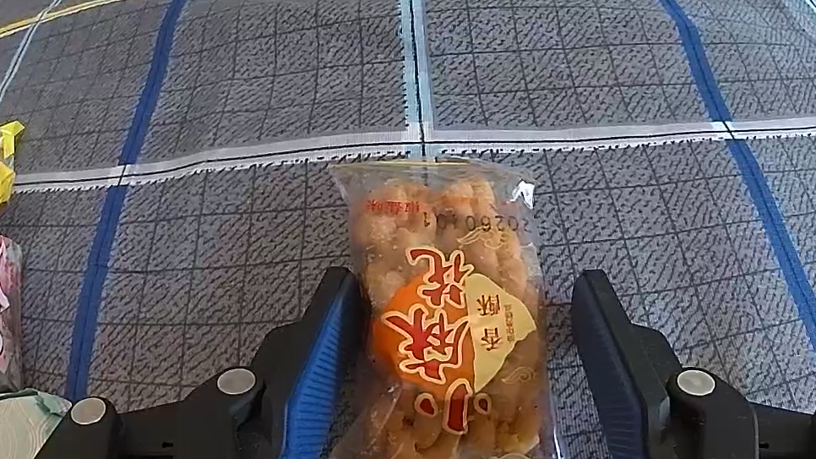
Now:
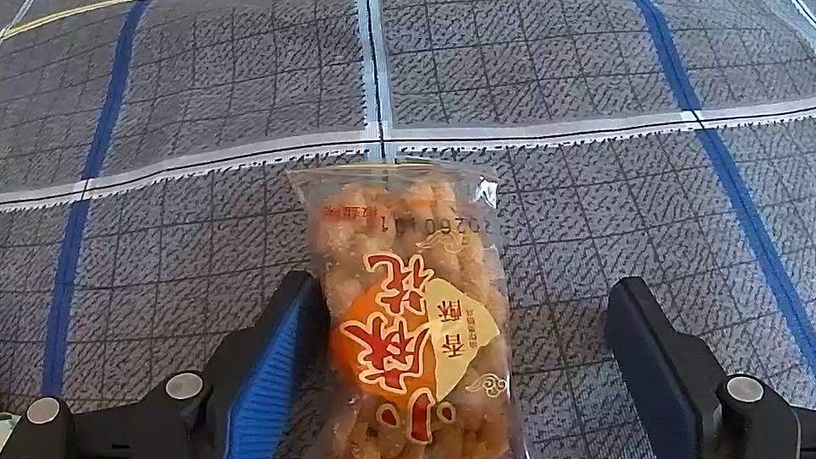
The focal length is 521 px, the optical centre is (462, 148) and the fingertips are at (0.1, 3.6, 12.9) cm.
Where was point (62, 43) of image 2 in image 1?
[101, 30]
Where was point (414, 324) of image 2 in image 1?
[454, 317]
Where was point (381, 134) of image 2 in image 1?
[422, 135]
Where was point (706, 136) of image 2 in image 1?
[736, 146]
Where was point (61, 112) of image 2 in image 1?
[98, 96]
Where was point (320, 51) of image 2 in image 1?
[362, 49]
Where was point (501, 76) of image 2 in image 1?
[539, 81]
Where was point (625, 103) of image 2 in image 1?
[658, 111]
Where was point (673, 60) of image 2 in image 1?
[705, 72]
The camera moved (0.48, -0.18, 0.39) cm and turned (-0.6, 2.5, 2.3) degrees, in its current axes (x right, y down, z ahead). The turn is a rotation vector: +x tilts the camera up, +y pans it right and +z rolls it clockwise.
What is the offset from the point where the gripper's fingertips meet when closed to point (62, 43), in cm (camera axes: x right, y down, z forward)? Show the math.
Match in image 1: (101, 30)
Lens distortion: too large to triangulate
Estimated depth ~ 18.6 cm
Right of the camera ~ -18.6 cm
Down from the camera ~ -4.9 cm
Offset = (right, down, depth) - fingertips = (-18.6, -4.9, 18.6) - (0.1, 3.6, 12.9) = (-18.7, -8.5, 5.7) cm
Between the fingers? no
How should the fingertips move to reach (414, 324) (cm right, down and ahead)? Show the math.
Match in image 1: (454, 317)
Lens distortion: too large to triangulate
Estimated depth ~ 9.9 cm
Right of the camera ~ -1.0 cm
Down from the camera ~ 3.5 cm
Offset = (right, down, depth) - fingertips = (-1.0, 3.5, 9.9) - (0.1, 3.6, 12.9) = (-1.1, -0.1, -3.0) cm
Between the fingers? maybe
